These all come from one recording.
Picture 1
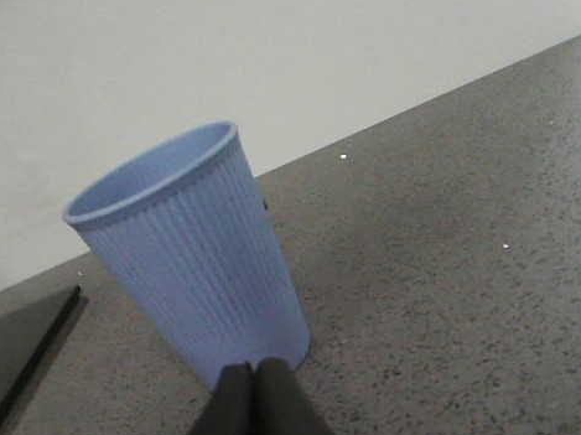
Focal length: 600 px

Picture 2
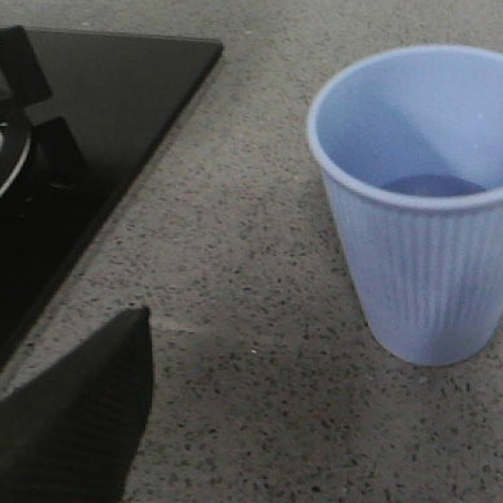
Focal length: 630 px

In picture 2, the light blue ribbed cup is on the right.
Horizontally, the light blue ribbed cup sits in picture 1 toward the left.
